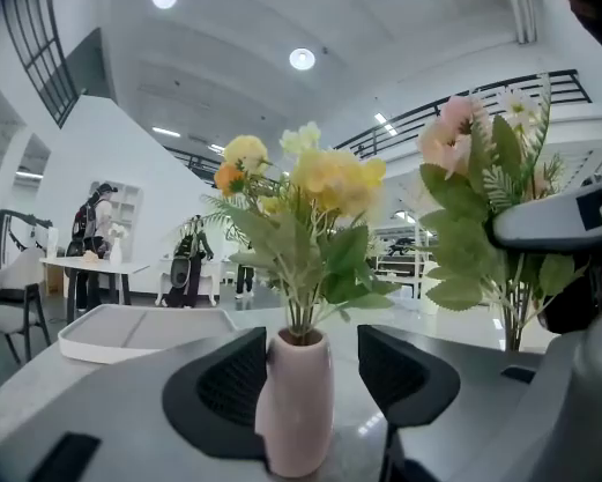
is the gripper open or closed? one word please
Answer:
open
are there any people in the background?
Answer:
yes, there are
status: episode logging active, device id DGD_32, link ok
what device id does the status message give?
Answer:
DGD_32
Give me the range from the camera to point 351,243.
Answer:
0.10m, roughly.
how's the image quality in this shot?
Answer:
it's brightly lit but a bit soft, with strong wide-angle distortion.
